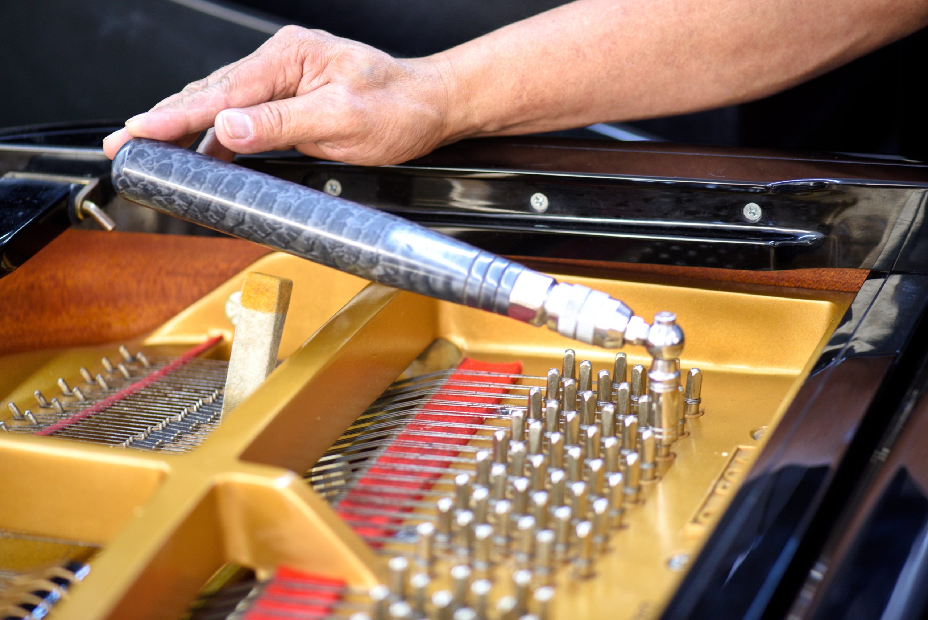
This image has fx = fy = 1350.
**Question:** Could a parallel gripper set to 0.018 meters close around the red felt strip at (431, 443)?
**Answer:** no

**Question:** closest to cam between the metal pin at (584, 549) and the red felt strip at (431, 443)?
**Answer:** the metal pin

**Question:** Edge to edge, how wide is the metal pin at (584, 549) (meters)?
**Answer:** Around 0.007 meters, I'd say.

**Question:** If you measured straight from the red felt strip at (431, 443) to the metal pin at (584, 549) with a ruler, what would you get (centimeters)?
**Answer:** About 13.1 centimeters apart.

